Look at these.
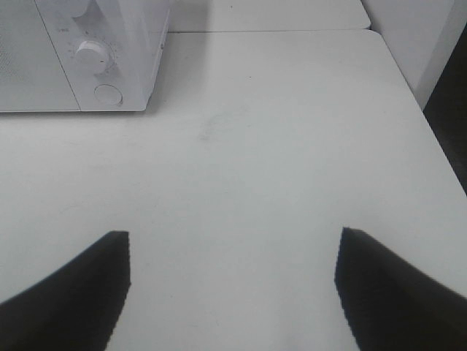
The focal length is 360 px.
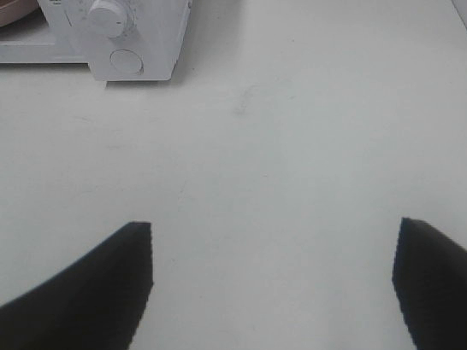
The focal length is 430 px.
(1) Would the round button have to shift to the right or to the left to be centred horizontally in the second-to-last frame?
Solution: right
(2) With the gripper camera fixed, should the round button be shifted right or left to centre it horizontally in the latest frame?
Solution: right
